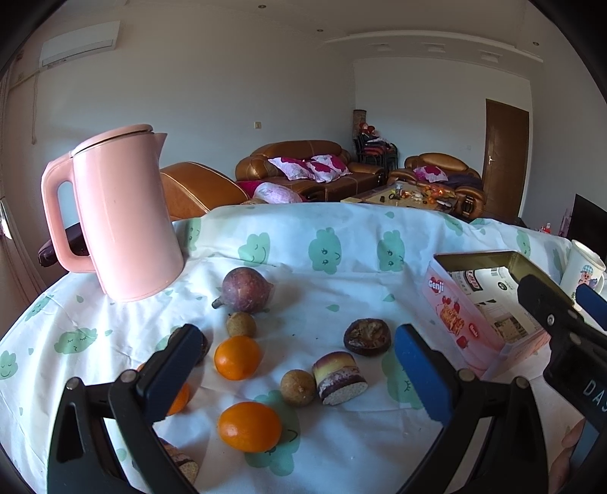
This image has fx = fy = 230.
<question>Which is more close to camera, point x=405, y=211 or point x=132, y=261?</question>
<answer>point x=132, y=261</answer>
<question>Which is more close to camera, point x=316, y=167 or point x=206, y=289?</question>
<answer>point x=206, y=289</answer>
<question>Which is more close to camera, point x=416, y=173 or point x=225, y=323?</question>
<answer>point x=225, y=323</answer>
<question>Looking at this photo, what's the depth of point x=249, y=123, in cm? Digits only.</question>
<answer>240.5</answer>
